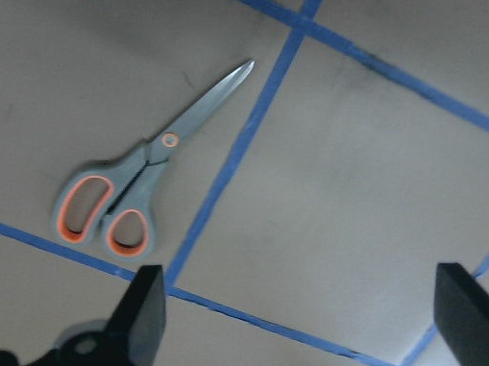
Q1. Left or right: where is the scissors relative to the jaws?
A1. Confirmed: left.

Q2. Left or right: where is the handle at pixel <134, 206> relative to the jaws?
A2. Confirmed: left.

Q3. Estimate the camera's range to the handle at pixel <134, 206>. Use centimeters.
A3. Roughly 32.1 cm from the viewpoint.

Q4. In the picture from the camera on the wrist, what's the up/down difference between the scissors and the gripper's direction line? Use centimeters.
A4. 1.8 cm up.

